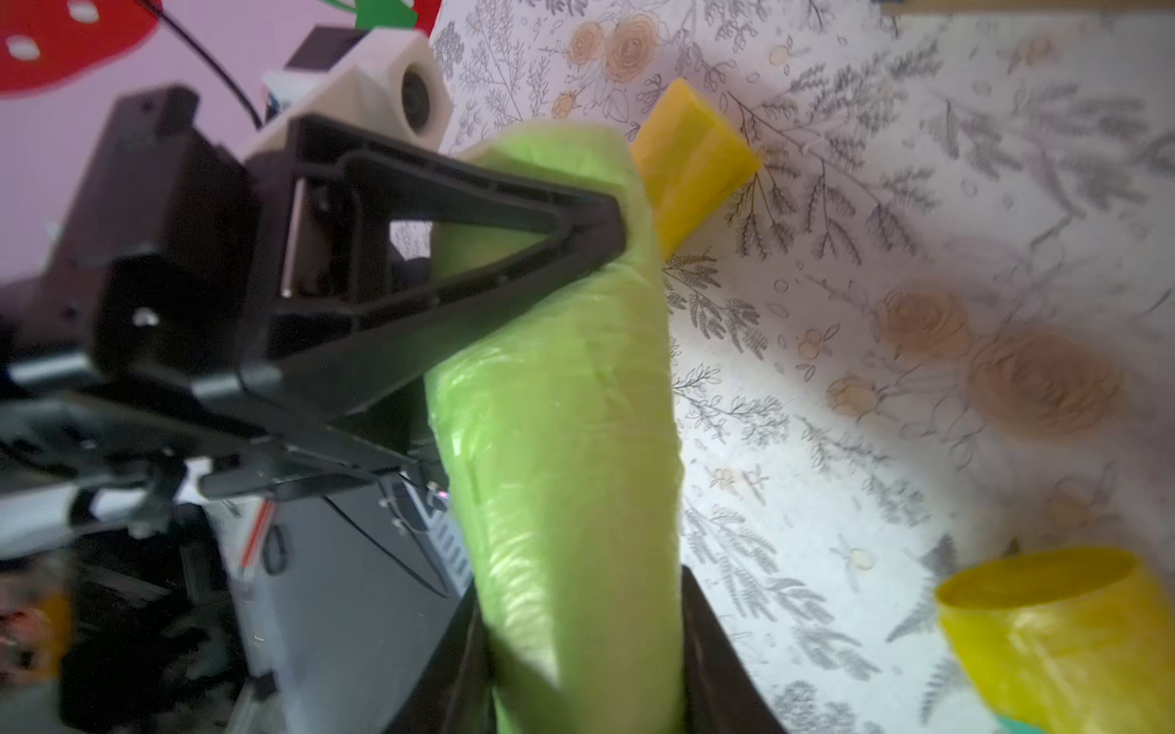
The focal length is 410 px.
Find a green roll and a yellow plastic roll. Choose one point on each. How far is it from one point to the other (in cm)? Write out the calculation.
Green roll: at (581, 653), depth: about 6.9 cm
Yellow plastic roll: at (695, 159), depth: about 19.5 cm
Difference in the image plane: about 14.5 cm
Depth difference = 19.5 - 6.9 = 12.6 cm
Distance = sqrt(difference in the image plane^2 + depth difference^2) = sqrt(14.5^2 + 12.6^2) = 19.2 cm
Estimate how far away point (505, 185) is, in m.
0.091
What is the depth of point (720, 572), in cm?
21.4
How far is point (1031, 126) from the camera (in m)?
0.156
